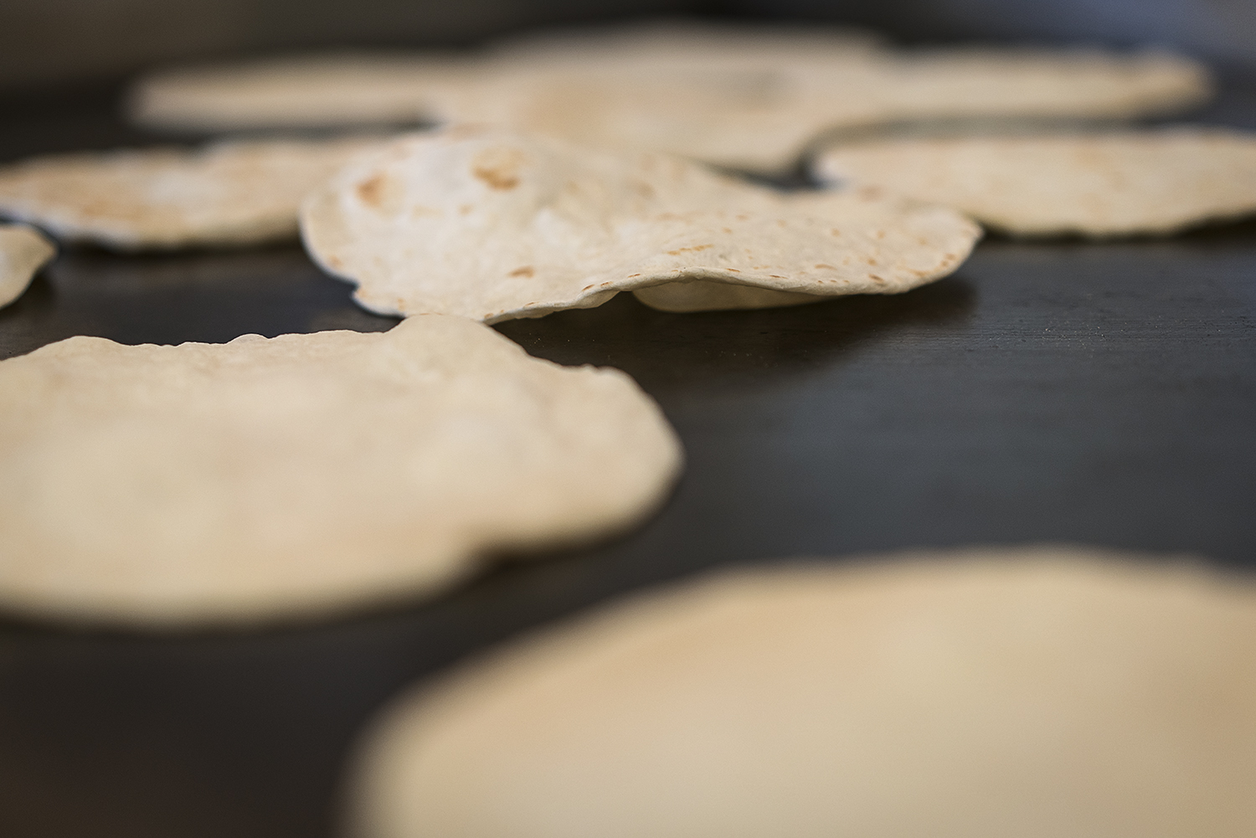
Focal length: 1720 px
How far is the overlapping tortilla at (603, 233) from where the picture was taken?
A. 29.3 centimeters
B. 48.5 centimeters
B. 48.5 centimeters
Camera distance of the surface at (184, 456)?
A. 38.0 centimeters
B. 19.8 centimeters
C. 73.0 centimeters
A. 38.0 centimeters
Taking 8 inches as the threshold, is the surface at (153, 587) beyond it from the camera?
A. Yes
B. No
A. Yes
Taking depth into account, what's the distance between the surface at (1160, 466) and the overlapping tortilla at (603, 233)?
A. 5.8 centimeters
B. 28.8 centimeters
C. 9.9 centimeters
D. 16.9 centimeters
D. 16.9 centimeters
